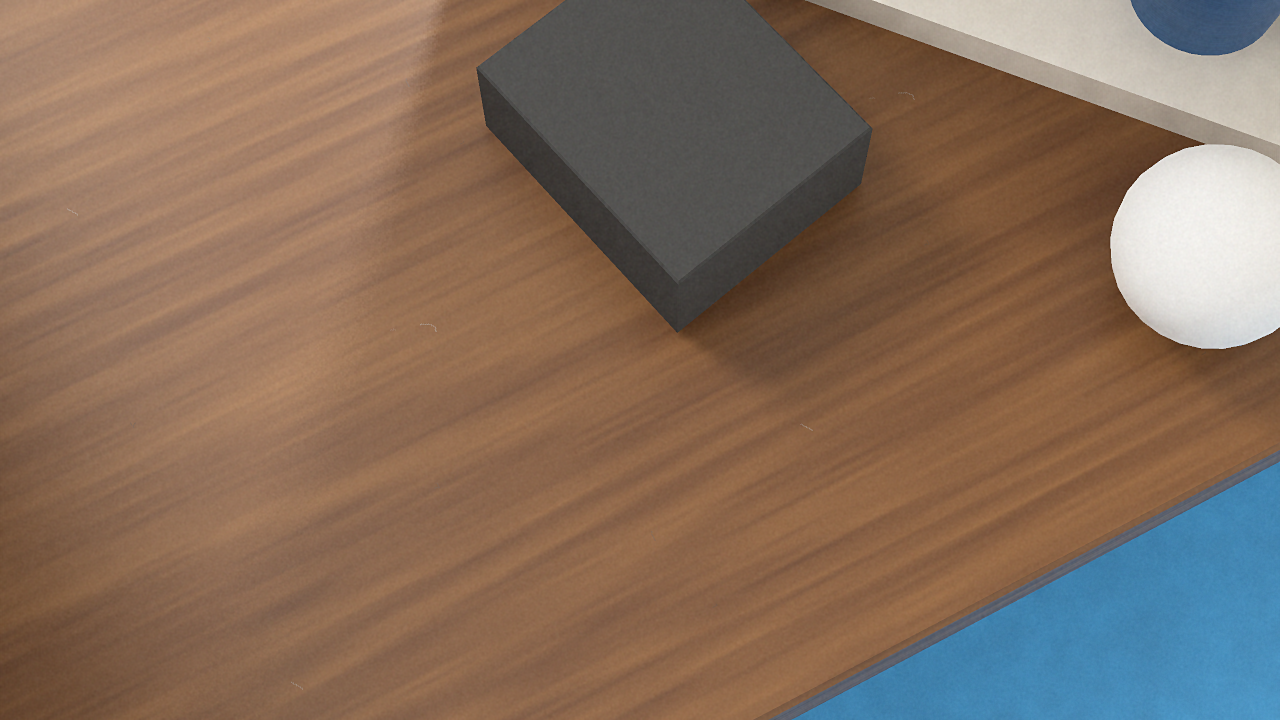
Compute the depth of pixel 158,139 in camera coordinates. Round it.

77cm

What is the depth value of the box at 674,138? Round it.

72cm

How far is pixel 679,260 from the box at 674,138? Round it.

4cm

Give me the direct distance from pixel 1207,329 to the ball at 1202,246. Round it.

3cm

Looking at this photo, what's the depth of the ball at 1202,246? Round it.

68cm

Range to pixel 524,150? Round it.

75cm

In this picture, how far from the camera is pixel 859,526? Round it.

72cm

